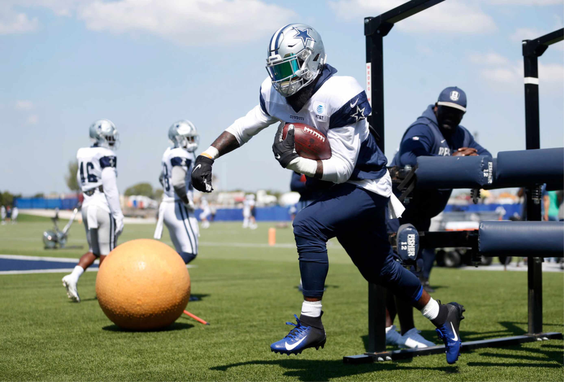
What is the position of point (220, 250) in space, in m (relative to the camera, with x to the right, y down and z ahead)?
(-1.84, 1.77, 18.98)

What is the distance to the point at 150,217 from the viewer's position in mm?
61094

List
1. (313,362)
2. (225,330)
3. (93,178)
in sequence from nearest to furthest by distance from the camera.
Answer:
(313,362), (225,330), (93,178)

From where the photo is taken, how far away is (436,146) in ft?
17.9

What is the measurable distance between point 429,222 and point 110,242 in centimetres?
465

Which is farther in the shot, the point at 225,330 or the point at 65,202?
the point at 65,202

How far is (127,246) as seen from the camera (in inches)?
242

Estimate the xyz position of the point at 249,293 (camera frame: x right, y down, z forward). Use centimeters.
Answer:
(-47, 147, 910)

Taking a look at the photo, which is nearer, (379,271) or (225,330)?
(379,271)

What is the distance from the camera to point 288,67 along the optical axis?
12.4ft

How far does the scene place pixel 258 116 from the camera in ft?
14.1

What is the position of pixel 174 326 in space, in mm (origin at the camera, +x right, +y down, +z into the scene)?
(-1074, 1352, 6324)

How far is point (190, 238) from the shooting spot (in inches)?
333

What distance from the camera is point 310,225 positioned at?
12.5ft

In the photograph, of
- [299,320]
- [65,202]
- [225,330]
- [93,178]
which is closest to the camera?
[299,320]

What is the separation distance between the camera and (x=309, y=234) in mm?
3824

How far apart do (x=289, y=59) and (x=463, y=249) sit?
10825 millimetres

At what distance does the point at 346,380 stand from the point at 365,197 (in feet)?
3.97

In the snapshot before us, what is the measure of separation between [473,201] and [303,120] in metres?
1.93

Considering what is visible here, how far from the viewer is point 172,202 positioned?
8.51 meters

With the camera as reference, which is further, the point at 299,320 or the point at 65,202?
the point at 65,202

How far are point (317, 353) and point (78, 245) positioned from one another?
16884 millimetres

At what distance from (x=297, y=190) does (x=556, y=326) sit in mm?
3892
